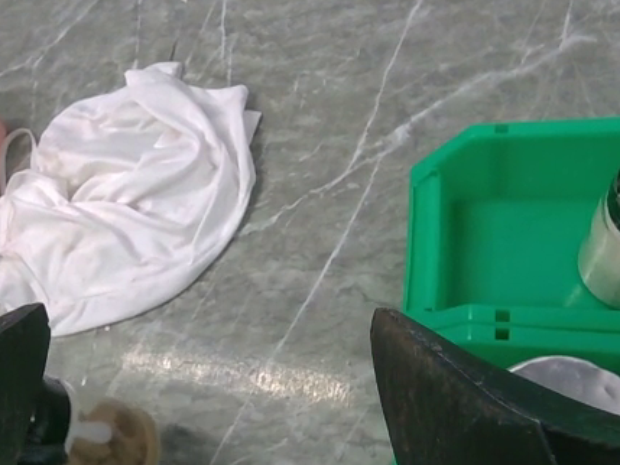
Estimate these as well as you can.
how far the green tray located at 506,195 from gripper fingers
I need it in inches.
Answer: About 12 inches.
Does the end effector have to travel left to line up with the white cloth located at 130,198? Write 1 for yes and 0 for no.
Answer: 1
